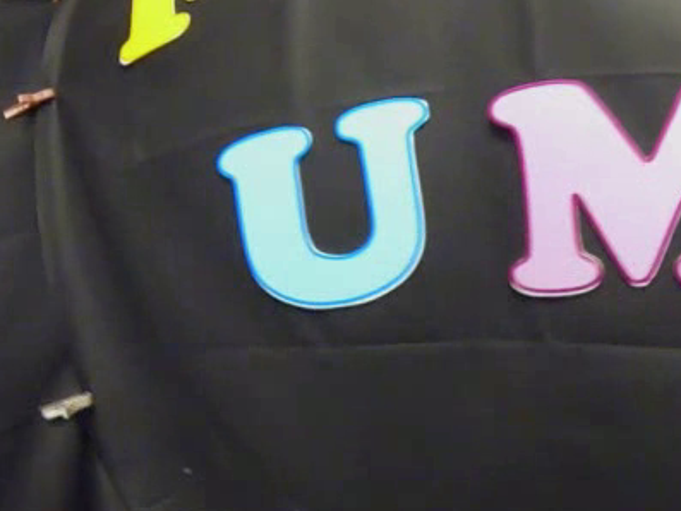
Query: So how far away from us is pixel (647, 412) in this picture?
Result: ~24 in
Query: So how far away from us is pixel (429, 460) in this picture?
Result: ~31 in
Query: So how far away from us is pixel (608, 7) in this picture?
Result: ~23 in
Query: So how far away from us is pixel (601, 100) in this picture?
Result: ~24 in
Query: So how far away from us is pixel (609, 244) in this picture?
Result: ~25 in
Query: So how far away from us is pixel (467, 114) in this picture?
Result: ~28 in
